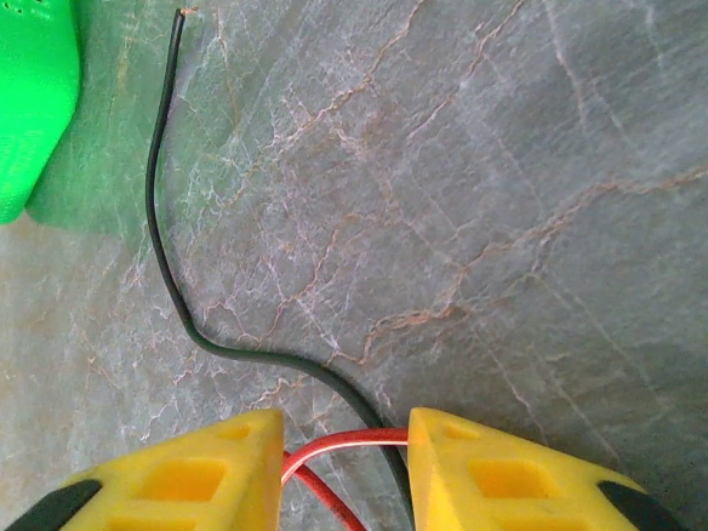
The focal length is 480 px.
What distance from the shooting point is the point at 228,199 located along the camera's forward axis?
0.147 meters

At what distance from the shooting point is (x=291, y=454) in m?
0.129

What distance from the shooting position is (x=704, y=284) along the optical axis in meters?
0.064

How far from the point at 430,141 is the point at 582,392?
5.3 cm

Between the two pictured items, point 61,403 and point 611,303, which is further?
point 61,403

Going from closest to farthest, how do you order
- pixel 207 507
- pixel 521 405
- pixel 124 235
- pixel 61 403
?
pixel 207 507 < pixel 521 405 < pixel 124 235 < pixel 61 403

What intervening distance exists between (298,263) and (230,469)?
0.209 feet

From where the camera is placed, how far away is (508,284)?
0.276 feet

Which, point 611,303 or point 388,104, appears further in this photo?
point 388,104

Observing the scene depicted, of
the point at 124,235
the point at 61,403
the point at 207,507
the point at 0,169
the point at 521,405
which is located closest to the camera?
the point at 207,507

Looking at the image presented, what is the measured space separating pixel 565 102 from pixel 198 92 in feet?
0.407

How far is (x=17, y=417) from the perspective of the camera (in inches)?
15.70

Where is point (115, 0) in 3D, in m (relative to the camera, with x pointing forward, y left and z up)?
(0.206, 0.107, 0.119)

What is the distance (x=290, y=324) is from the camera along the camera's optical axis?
0.128 m

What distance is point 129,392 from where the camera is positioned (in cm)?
21.3

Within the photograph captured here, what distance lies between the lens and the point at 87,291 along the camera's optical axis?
0.822ft

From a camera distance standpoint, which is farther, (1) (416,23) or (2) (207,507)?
(1) (416,23)

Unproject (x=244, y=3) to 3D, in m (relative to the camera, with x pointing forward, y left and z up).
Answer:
(0.137, 0.032, 0.078)

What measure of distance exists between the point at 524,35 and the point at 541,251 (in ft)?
0.121

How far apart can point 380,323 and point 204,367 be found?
0.084m

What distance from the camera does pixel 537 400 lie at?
8.2cm

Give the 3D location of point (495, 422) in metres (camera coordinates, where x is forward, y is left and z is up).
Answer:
(0.087, -0.026, -0.029)

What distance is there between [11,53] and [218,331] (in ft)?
0.557
